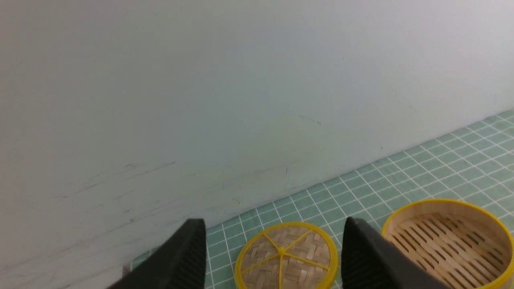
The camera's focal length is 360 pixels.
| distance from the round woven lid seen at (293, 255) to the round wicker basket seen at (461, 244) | 32.8 centimeters. |
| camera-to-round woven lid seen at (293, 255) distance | 78.4 centimeters. |
